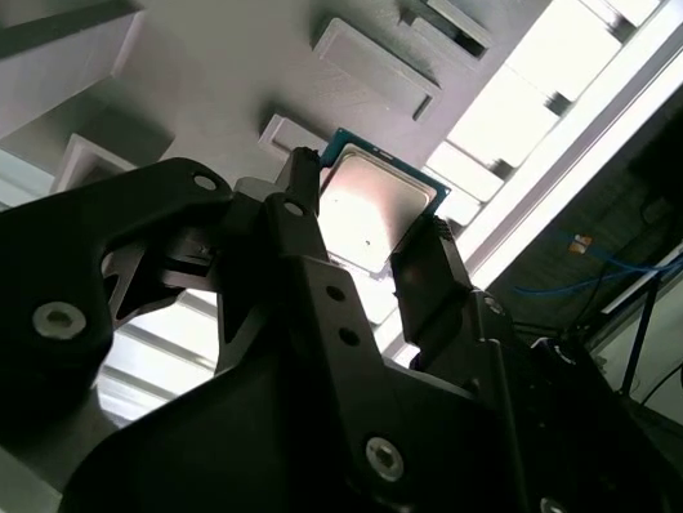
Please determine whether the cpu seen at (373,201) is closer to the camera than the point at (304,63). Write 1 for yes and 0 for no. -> 1
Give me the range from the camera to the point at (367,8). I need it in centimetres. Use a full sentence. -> The point at (367,8) sits 21.1 centimetres from the camera.
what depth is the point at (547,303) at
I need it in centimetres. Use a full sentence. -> The z-distance from the camera to the point at (547,303) is 138.6 centimetres.
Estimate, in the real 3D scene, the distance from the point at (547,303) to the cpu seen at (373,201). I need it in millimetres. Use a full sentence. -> Measured in 3D, the distance from the point at (547,303) to the cpu seen at (373,201) is 1360 millimetres.
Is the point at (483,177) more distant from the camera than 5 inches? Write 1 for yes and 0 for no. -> 1
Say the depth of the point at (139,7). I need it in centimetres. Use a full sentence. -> In camera coordinates, the point at (139,7) has a depth of 20.8 centimetres.
